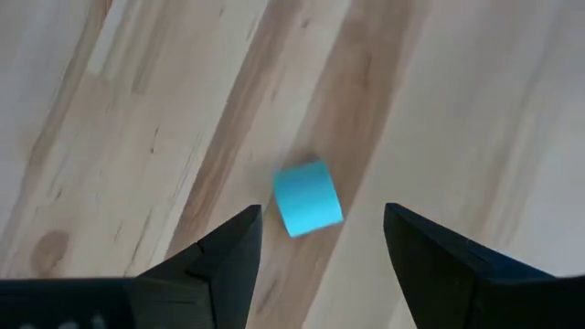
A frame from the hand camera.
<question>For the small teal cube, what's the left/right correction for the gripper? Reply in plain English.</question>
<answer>The horizontal offset in the image from the tool tip to the small teal cube is 6 mm to the left.</answer>
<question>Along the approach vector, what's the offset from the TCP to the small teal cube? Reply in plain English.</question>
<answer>Only counting the approach direction, the small teal cube is forward of the fingertip plane by 42 mm.</answer>
